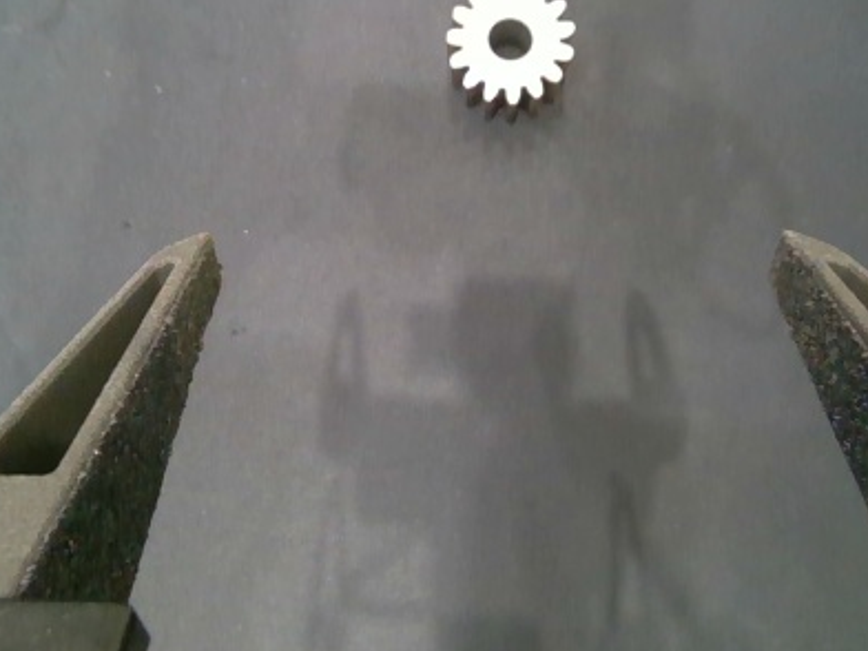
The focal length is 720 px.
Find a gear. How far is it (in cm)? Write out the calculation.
Position in the image: (510, 52)
Edges: (457, 25), (562, 67)
Apparent size = sqrt((562 - 457)^2 + (67 - 25)^2) = 113 px
Actual size: about 3.7 cm
Depth = focal length * actual size / apparent size = 720 * 3.7 / 113 = 23.6 cm
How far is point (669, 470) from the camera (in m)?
0.260
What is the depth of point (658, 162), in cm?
25.7
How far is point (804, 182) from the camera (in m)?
0.254
